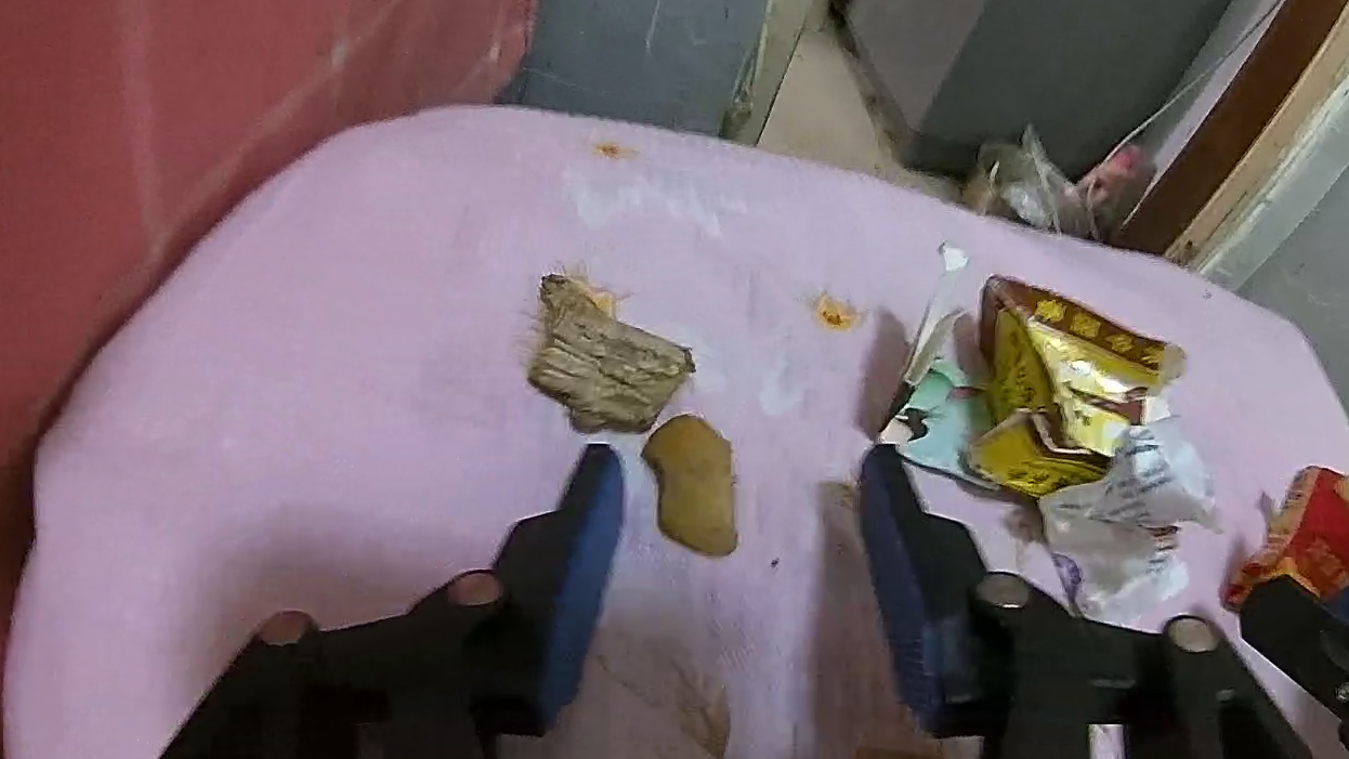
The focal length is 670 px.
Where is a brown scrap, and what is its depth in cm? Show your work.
Position in the image: (613, 373)
Endpoints: (543, 334), (662, 408)
Span in the image = √((662 - 543)² + (408 - 334)²) = 140 px
Physical span ≈ 2.7 cm
Depth = focal length × physical span / span in the image = 670 × 2.7 / 140 = 12.9 cm
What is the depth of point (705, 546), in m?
0.110
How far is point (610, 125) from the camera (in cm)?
20.0
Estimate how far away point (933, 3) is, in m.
1.069
